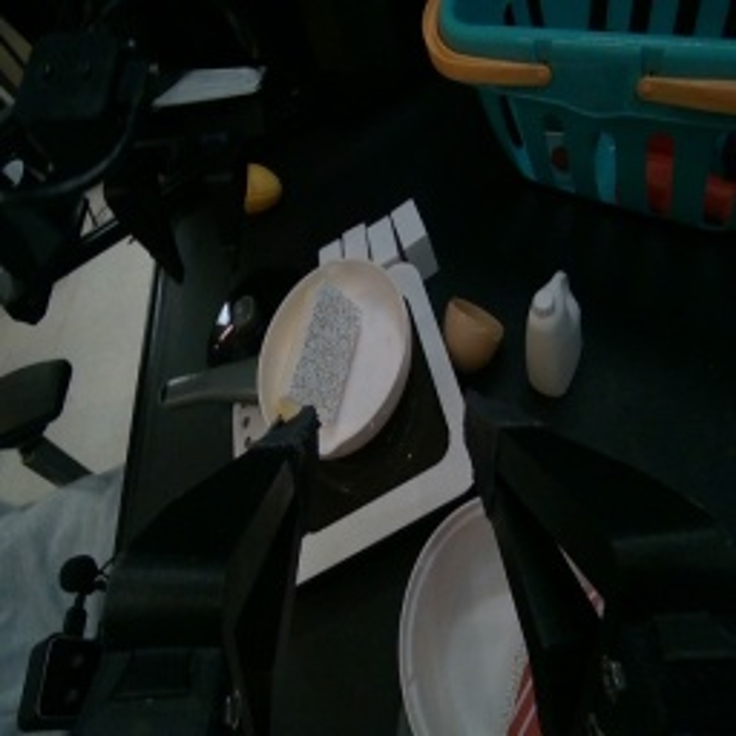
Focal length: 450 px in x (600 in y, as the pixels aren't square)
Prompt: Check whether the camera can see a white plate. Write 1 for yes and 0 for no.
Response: 1

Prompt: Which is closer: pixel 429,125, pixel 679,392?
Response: pixel 679,392

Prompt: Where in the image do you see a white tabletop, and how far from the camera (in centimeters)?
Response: This photo doesn't show any white tabletop.

